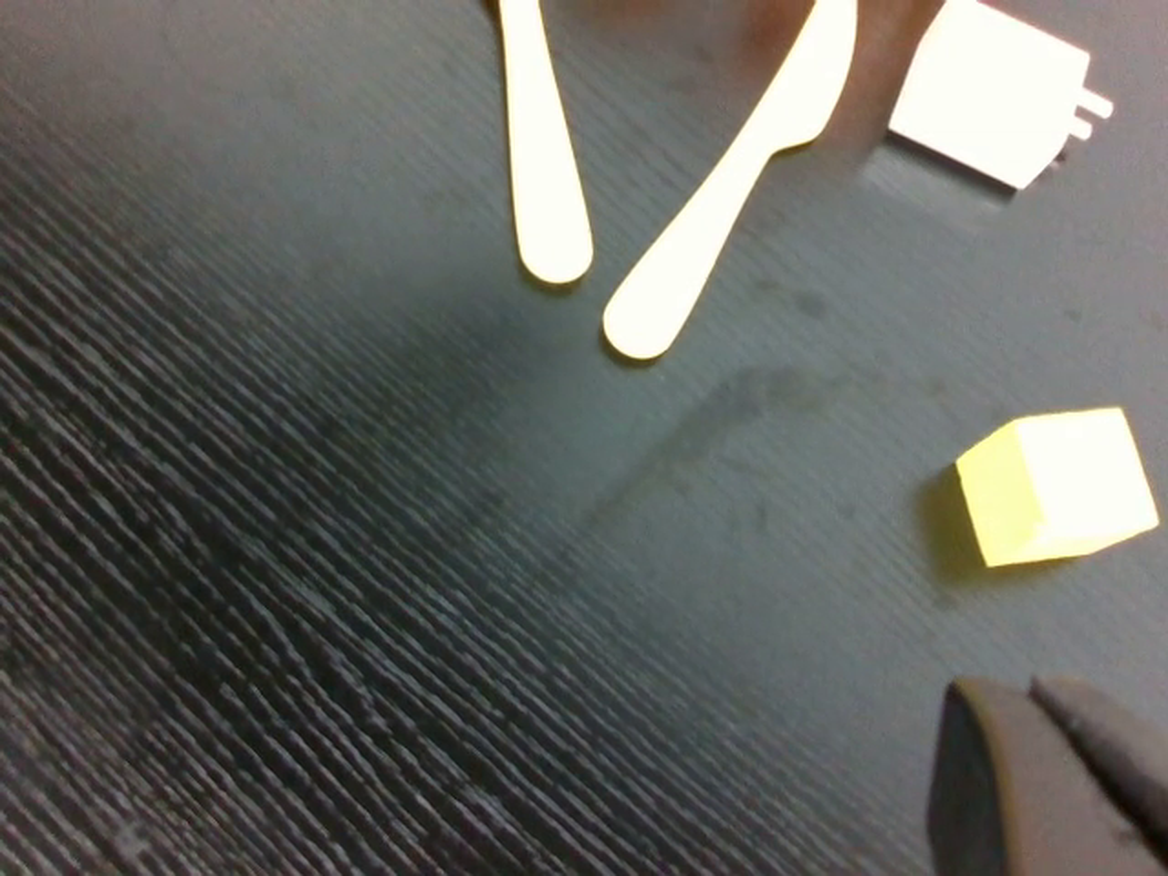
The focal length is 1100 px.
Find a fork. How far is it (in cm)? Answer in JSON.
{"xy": [542, 146], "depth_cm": 36.0}
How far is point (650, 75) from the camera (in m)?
0.380
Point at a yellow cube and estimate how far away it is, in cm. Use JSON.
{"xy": [1059, 484], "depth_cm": 31.3}
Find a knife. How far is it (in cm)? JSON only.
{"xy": [732, 183], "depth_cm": 37.0}
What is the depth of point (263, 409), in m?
0.315
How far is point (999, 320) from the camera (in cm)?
37.2
